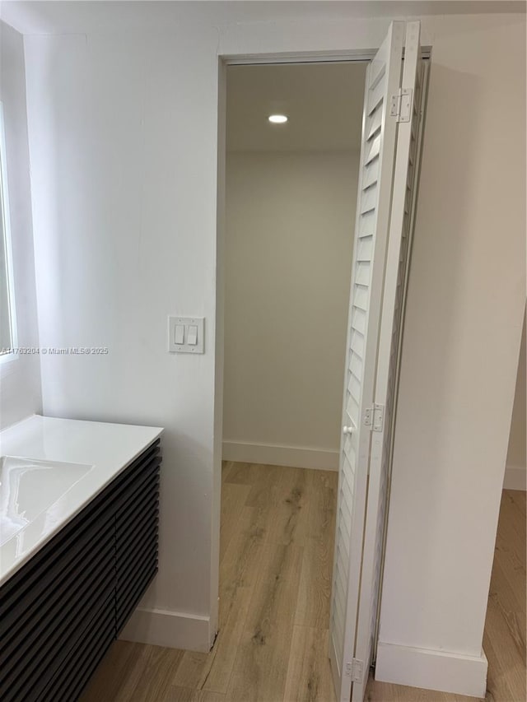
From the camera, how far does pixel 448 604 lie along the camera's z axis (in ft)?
5.52

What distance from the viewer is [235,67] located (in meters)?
1.61

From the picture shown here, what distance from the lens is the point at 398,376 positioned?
157cm

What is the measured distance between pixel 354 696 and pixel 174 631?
0.72 metres

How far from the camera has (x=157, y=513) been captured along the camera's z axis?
70.0 inches

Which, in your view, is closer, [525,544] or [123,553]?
[123,553]

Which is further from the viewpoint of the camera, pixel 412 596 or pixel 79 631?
pixel 412 596

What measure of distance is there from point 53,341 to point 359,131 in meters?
1.99

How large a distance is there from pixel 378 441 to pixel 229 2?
4.38 ft

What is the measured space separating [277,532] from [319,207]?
207 centimetres

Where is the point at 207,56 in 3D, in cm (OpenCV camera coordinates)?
(-18, -94, 150)

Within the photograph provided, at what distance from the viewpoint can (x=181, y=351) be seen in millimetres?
1681

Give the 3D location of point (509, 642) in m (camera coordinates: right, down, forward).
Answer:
(1.00, 1.19, 1.93)

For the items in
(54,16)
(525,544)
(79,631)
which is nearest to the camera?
(79,631)

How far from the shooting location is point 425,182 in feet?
4.76

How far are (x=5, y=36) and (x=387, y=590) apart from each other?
2272 mm

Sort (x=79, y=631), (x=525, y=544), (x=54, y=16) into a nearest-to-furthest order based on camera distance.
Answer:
(x=79, y=631)
(x=54, y=16)
(x=525, y=544)

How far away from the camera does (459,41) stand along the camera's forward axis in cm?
137

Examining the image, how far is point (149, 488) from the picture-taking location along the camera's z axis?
1656mm

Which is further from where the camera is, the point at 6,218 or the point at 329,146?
the point at 329,146

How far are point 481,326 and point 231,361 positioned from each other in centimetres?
215

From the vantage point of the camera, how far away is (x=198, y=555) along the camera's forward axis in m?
1.81

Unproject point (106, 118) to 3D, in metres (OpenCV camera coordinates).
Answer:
(-0.53, -0.78, 1.59)
